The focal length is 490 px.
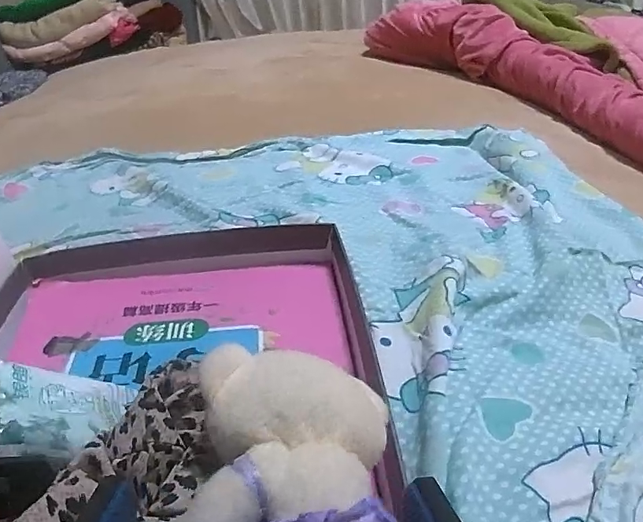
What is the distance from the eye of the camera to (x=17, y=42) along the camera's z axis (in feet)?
4.996

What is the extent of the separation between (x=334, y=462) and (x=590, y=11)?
1.479 m

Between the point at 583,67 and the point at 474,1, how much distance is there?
0.353 meters

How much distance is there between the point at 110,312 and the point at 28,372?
11.6cm

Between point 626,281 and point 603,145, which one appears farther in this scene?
point 603,145

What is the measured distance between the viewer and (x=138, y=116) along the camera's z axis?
0.737 meters

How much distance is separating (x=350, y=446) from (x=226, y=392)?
3.7cm

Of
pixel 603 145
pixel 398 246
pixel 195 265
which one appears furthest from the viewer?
pixel 603 145

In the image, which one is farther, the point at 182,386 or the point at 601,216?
the point at 601,216

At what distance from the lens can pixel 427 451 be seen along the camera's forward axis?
0.195 metres

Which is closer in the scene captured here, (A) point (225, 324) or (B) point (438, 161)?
(A) point (225, 324)

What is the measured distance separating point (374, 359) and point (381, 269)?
12.1cm

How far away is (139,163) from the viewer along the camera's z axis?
541mm

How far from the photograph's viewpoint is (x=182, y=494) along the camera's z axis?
0.389 feet

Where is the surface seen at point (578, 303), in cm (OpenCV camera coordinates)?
(16.6, 2.0, 28.4)

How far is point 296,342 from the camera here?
264 millimetres

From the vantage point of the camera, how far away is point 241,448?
0.120 metres

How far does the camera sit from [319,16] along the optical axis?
2591 mm

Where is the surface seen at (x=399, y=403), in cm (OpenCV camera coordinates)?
(3.8, 6.8, 22.6)

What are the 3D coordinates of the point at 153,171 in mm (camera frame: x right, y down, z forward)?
(-182, -104, 512)

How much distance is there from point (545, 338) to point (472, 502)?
0.411ft

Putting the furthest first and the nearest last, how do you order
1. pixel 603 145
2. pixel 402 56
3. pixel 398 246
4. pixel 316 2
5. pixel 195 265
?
pixel 316 2, pixel 402 56, pixel 603 145, pixel 398 246, pixel 195 265

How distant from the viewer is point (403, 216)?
396mm
